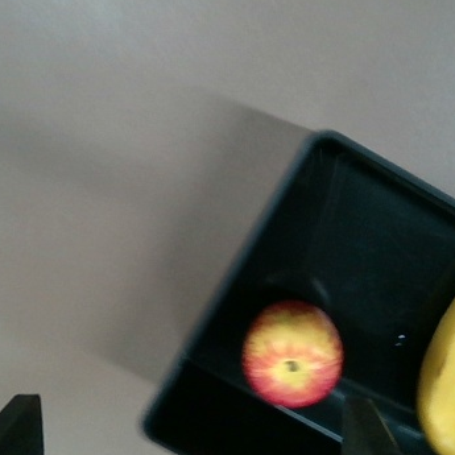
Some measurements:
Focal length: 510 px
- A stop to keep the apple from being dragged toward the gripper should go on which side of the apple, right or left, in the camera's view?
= left
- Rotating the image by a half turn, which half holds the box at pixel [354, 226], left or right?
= left
